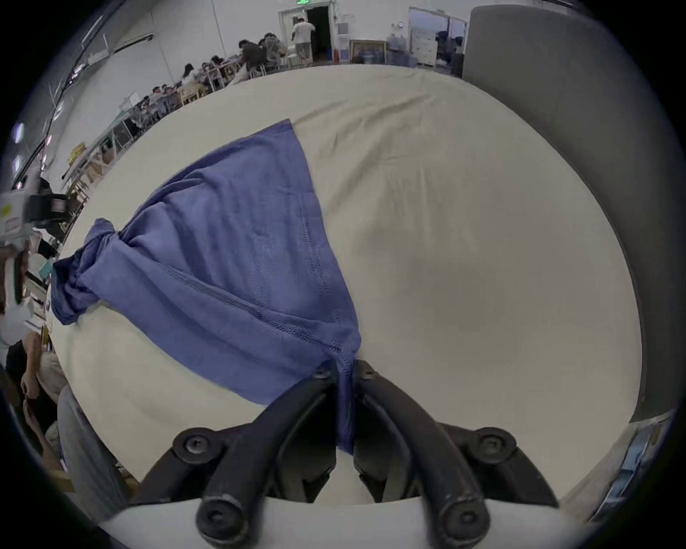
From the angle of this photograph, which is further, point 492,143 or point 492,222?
point 492,143

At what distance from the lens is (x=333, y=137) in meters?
0.23

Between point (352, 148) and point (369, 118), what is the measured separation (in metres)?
0.11

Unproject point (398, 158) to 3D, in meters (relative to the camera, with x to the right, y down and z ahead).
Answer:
(0.064, -0.132, 0.202)

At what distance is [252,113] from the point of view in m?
0.33

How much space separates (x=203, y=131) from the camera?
0.33 metres

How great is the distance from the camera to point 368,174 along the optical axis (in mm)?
189

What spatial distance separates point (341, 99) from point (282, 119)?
14.1cm

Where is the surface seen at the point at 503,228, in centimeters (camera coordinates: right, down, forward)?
(15.8, -4.5, 15.6)

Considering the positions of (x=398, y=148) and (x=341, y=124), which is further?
(x=341, y=124)

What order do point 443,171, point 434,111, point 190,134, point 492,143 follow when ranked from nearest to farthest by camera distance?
1. point 443,171
2. point 492,143
3. point 434,111
4. point 190,134

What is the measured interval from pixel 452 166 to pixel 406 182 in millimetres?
76

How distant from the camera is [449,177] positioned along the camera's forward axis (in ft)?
0.61

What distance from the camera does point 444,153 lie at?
20.9 centimetres

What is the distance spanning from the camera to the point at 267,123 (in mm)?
280

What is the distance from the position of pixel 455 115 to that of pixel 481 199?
0.28m

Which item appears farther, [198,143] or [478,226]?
[198,143]

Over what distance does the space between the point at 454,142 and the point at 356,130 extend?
14.5 centimetres

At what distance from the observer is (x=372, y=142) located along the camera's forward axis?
221mm

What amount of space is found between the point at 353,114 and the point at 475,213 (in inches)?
10.20

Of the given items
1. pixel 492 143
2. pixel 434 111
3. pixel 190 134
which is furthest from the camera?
pixel 190 134

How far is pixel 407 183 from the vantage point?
182mm

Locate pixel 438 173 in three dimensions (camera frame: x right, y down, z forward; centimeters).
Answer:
(10.4, -11.0, 18.9)
